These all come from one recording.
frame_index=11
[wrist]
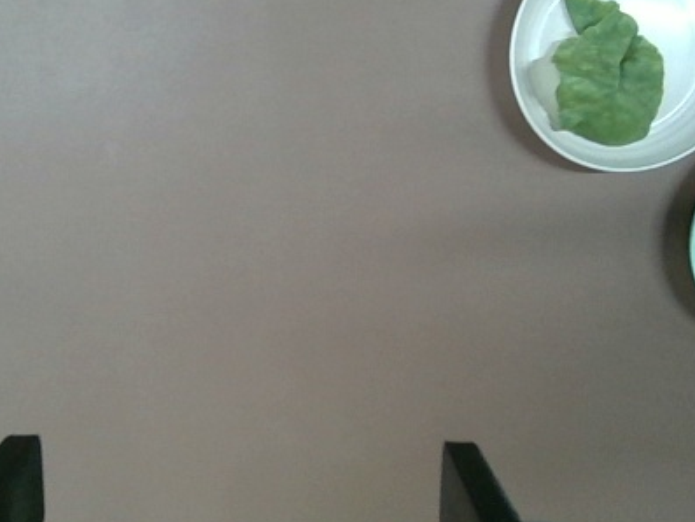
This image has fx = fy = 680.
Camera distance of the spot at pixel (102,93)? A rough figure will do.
~56 cm
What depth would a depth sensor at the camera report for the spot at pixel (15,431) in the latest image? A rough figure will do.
~64 cm
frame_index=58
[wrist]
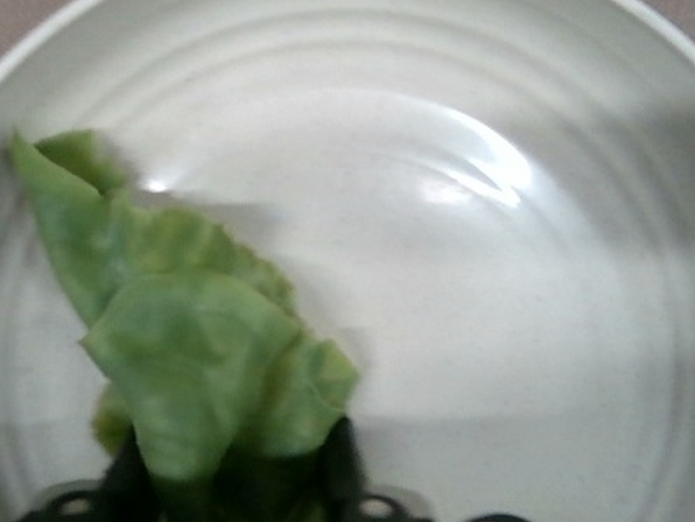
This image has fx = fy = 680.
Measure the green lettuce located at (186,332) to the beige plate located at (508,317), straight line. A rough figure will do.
~7 cm
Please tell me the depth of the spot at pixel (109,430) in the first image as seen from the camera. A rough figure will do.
~64 cm
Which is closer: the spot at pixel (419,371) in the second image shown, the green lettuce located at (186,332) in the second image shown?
the green lettuce located at (186,332) in the second image shown
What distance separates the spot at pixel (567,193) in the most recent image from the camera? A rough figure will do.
~15 cm
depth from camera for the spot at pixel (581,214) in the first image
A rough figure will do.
~61 cm
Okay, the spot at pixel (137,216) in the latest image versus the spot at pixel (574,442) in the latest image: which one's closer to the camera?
the spot at pixel (137,216) in the latest image
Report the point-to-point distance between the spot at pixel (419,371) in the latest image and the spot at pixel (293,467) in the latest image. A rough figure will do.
~4 cm
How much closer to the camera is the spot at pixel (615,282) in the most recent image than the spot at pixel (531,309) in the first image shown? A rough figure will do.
48 cm
